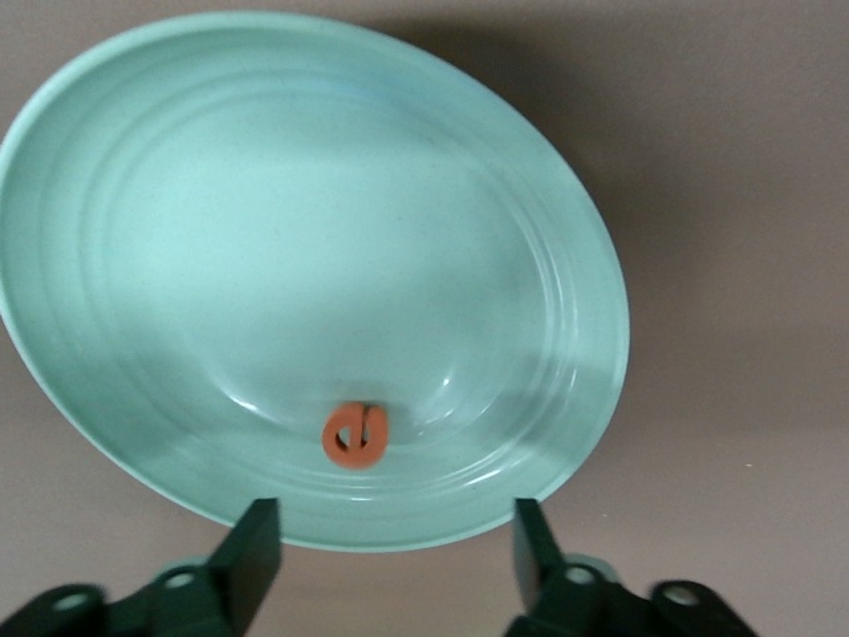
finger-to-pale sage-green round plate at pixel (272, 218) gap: 4 in
